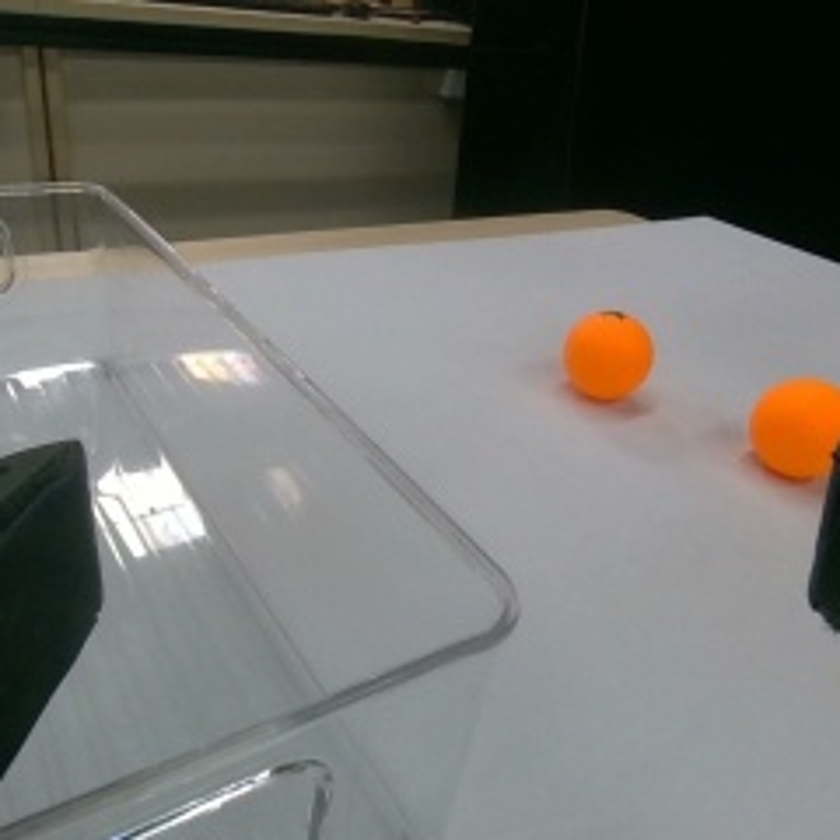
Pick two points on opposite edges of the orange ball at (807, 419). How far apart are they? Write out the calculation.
Physical span ≈ 4.0 cm
Endpoints: (764, 463), (838, 389)
Span in the image = √((838 − 764)² + (463 − 389)²) = 105 px
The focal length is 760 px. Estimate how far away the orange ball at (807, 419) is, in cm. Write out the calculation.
Distance = focal length × physical span / span in the image = 760 × 4.0 / 105 = 29.0 cm
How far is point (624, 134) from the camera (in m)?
1.344
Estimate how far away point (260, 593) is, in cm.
21.9
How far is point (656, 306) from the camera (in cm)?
47.0
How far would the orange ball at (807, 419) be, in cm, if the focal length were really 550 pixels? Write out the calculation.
Distance = focal length × physical span / span in the image = 550 × 4.0 / 105 = 21.0 cm
